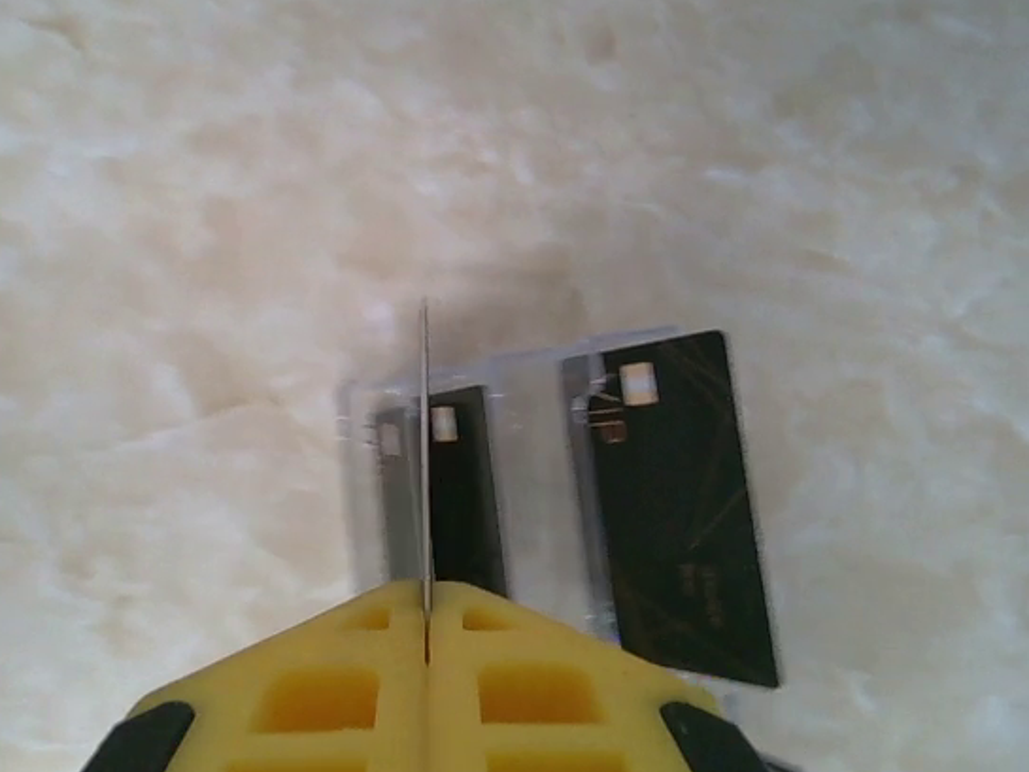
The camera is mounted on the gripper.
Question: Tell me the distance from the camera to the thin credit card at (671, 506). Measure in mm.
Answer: 189

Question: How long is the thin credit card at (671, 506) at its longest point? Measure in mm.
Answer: 84

